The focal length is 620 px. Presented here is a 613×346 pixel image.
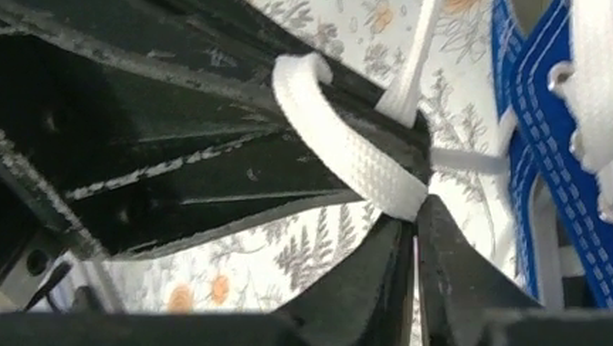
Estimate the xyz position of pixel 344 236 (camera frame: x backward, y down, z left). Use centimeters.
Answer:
(-31.9, 3.2, -2.0)

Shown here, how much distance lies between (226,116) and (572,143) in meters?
0.083

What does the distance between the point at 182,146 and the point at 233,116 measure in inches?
0.62

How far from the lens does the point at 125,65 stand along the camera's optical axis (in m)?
0.120

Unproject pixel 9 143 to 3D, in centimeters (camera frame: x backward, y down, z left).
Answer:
(-13.2, -0.6, 5.7)

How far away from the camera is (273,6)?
402 millimetres

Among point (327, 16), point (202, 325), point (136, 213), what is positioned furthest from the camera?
point (327, 16)

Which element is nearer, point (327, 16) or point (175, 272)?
point (327, 16)

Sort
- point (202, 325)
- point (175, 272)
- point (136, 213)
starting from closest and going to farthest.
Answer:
point (202, 325)
point (136, 213)
point (175, 272)

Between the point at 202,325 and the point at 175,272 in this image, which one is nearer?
the point at 202,325

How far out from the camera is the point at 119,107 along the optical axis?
14.1cm

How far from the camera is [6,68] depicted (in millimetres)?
130

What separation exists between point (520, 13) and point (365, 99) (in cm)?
6.0

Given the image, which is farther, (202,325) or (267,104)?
(267,104)

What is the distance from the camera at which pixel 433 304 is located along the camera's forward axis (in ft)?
0.274

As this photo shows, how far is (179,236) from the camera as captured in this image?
0.156 metres

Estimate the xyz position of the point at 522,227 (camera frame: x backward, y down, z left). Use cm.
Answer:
(-16.1, 1.5, -5.9)

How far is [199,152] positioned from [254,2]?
0.981 feet

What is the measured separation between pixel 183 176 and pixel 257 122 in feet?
0.095

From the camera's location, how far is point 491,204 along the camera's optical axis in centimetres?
24.5

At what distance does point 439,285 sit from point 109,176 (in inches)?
3.35

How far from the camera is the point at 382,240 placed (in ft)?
0.361

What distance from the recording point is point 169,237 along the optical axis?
0.156 meters
